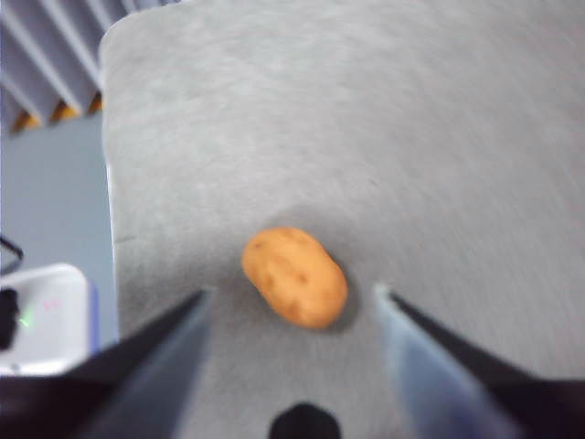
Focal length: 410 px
Q1. Estimate the distance between the camera and the orange-brown potato at (294,275).
[1] 42.5 inches
[2] 11.7 inches
[3] 27.7 inches
[4] 18.0 inches
A1. 2

Q2. Determine whether the gripper is lined up with the orange-brown potato at (294,275) to a tolerance of 1.2 inches.
[1] Yes
[2] No
A2. 2

